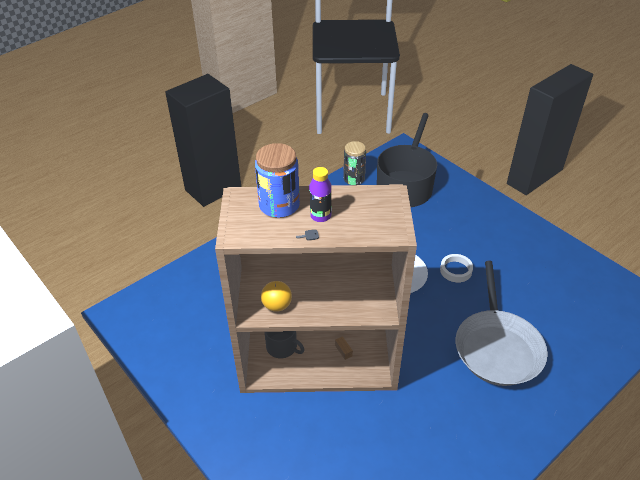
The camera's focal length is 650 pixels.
Could you estimate how far the block at (343, 348) is from the camera (m)? Answer: 1.74
Could you estimate how far the mug at (282, 346) is from the camera (m)? Answer: 1.72
Is the pan at (500, 343) in front of the jar at (354, 163), as seen from the camera? Write 1 for yes and 0 for no. Answer: 1
farther from camera: pixel (401, 275) than pixel (352, 367)? Write 1 for yes and 0 for no. Answer: 0
Tell me whether pixel (330, 347) is closer to the camera than pixel (265, 107). Write 1 for yes and 0 for no. Answer: 1
What's the straight distance from the pan at (500, 343) over to the jar at (354, 163) (m)? Answer: 0.78
Nearer to camera: pixel (73, 456), or pixel (218, 367)? Answer: pixel (73, 456)
